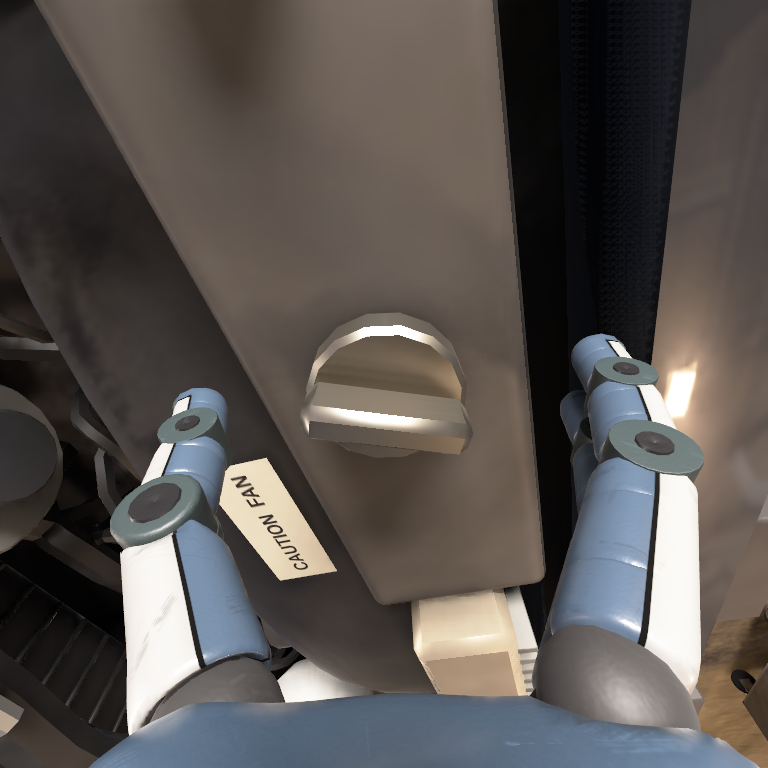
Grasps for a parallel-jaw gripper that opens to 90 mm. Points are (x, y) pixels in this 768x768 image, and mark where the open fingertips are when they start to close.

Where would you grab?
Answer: [[269, 359], [499, 392]]

